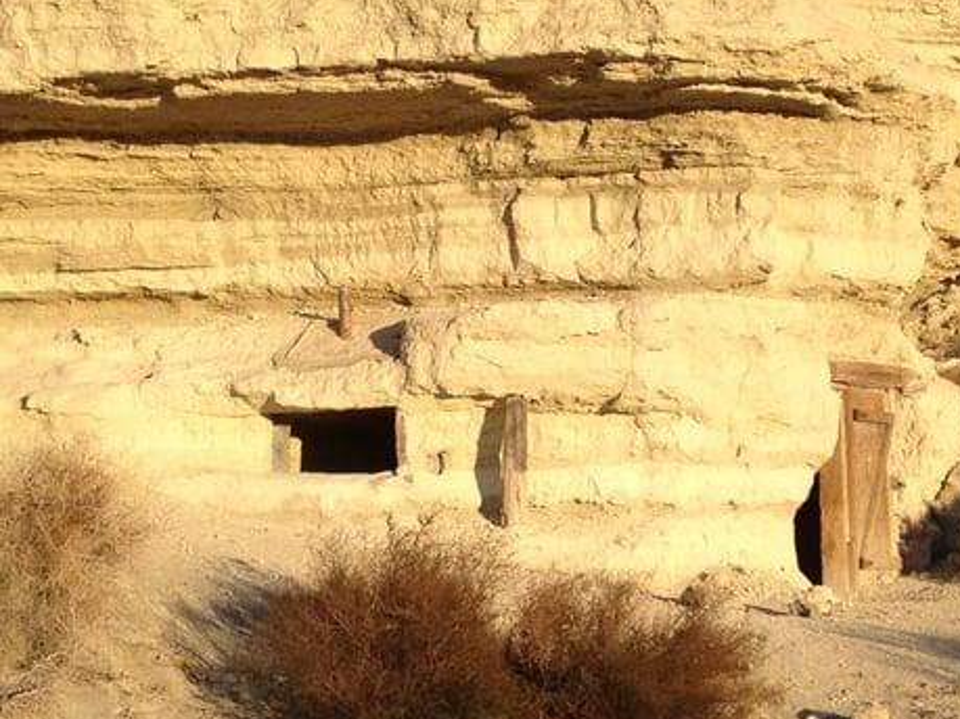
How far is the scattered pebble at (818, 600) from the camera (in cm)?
1127.3
